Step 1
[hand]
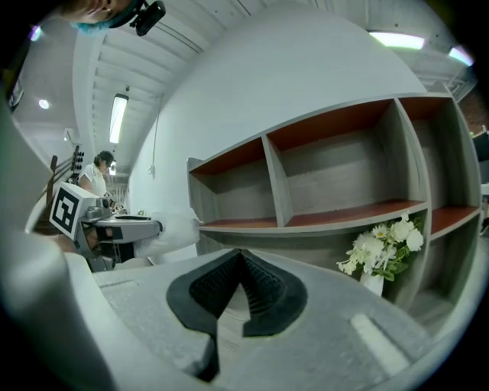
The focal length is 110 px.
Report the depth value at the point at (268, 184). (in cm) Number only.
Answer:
37.2
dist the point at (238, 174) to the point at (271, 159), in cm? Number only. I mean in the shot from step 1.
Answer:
21.7
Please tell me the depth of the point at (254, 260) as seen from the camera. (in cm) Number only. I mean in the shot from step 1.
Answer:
8.5
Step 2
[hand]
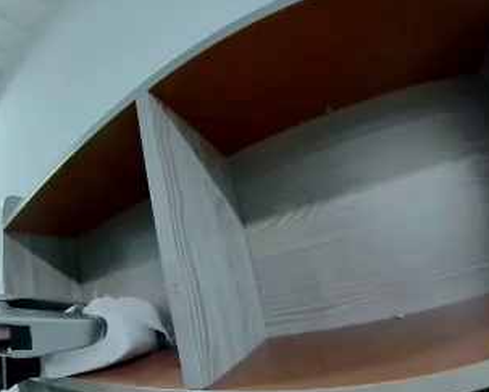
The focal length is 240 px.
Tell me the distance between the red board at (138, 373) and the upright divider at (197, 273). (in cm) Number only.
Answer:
10.0
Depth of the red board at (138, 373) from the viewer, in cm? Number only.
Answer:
13.9
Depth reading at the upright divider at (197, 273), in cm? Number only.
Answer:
14.0
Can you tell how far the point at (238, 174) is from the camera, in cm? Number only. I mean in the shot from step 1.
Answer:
43.4
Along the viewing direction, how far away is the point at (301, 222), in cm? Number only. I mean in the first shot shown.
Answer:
22.5
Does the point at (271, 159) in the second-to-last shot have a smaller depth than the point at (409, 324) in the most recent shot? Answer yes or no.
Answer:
No
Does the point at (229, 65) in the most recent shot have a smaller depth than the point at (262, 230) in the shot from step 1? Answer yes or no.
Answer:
Yes
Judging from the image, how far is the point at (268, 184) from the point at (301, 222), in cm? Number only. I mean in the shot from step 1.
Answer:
17.8
